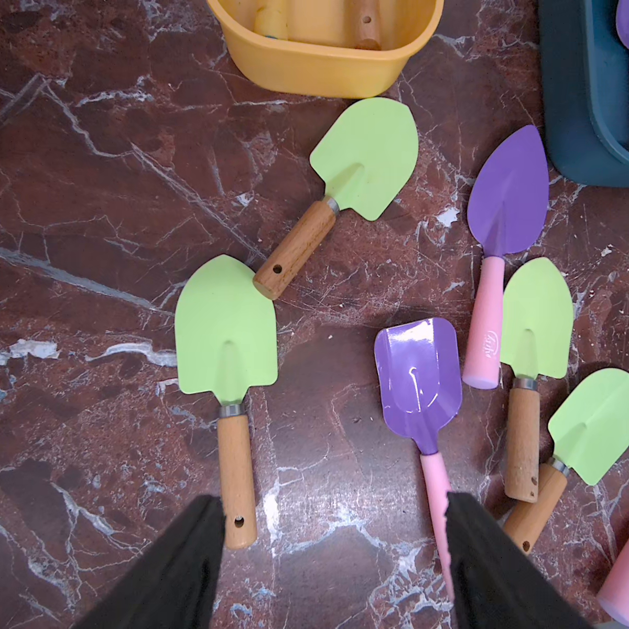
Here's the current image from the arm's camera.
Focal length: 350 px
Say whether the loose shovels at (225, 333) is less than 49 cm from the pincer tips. Yep
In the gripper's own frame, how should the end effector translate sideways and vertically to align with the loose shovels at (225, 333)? 8.2 cm left and 4.8 cm down
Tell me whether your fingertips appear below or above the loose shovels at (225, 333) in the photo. Below
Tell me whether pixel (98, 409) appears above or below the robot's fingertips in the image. Above
